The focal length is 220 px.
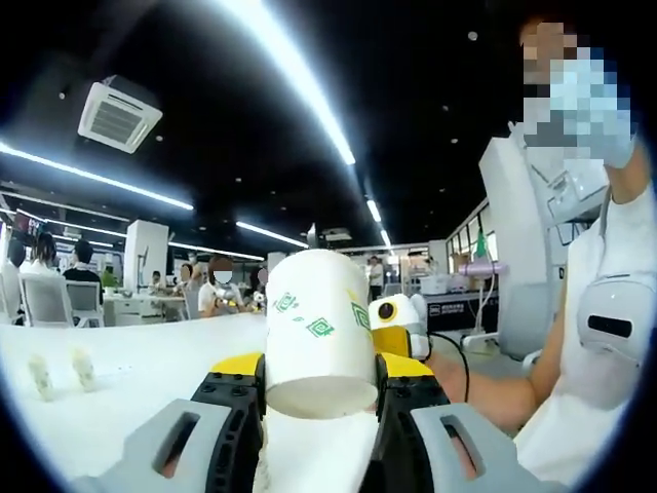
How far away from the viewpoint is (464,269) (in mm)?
2148

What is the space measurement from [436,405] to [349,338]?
2.05 inches

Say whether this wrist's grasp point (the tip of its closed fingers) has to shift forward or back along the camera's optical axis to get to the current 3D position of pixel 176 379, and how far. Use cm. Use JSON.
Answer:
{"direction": "forward", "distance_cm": 23.9}

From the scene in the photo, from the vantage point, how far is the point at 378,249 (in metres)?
5.852

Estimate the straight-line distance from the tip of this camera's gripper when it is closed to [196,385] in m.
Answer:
0.445

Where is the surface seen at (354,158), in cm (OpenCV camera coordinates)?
(38.4, -136.5, 279.5)

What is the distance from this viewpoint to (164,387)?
12.11 inches

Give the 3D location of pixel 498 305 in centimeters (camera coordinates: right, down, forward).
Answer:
(226.1, 64.1, 215.9)

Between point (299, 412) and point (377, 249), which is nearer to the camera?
point (299, 412)

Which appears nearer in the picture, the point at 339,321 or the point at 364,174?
the point at 339,321

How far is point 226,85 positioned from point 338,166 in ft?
6.628

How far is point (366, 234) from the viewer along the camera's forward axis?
18.877 ft

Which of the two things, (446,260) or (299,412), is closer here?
(299,412)

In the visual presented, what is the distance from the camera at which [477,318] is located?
206.9 cm

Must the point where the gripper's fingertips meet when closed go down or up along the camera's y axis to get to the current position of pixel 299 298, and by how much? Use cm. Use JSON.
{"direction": "up", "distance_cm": 2.7}

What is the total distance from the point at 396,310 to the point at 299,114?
2.471 metres

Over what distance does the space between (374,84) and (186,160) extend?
2776 mm

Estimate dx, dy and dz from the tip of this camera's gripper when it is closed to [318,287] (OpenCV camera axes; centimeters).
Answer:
(-0.2, -3.3, 0.1)

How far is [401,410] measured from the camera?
0.061 meters

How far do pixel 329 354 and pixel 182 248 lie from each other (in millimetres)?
6553

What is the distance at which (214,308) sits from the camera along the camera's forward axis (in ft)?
4.691

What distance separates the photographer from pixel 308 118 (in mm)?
2120

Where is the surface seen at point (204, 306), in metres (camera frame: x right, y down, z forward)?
(-0.961, 0.390, 1.488)

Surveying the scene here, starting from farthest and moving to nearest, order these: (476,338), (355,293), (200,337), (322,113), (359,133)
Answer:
(359,133) > (322,113) > (476,338) > (200,337) > (355,293)

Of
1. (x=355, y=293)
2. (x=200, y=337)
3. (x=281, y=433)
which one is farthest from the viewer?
(x=200, y=337)

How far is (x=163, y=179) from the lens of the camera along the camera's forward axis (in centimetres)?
285.1

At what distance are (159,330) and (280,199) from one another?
3.640 meters
